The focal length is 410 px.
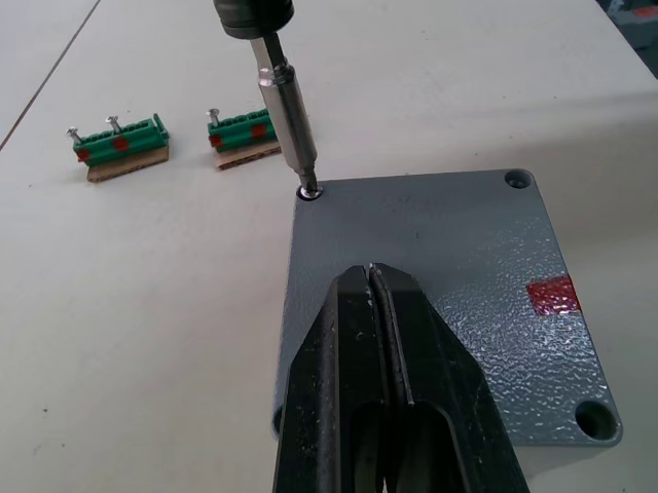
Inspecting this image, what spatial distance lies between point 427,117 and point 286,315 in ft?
0.531

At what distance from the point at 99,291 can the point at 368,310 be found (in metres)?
0.148

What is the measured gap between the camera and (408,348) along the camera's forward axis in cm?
6.6

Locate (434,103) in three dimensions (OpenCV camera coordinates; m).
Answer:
(0.057, -0.080, 0.229)

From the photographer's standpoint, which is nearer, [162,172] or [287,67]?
[287,67]

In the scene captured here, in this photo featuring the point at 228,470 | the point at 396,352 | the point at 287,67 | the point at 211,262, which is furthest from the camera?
the point at 211,262

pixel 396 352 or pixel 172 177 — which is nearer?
pixel 396 352

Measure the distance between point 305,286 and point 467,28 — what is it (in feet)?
0.805

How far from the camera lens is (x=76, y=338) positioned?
165 millimetres

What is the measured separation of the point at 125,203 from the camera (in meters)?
0.209

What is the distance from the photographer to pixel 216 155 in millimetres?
217

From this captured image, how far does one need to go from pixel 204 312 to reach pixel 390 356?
0.118 metres

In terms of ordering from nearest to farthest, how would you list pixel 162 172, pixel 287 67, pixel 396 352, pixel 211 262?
1. pixel 396 352
2. pixel 287 67
3. pixel 211 262
4. pixel 162 172

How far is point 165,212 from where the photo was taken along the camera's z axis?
203 millimetres

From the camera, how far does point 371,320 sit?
7.6 centimetres

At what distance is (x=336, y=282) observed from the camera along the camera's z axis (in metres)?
0.093

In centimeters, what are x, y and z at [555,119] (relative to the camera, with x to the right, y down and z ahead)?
(11.7, -6.6, 21.3)

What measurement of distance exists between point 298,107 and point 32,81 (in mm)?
276

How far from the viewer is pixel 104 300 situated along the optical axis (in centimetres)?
17.5

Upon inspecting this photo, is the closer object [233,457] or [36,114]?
[233,457]

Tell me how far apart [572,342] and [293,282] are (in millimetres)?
70

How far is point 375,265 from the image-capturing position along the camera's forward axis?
0.104 m

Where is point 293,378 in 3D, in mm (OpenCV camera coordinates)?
(-6, 21, 65)
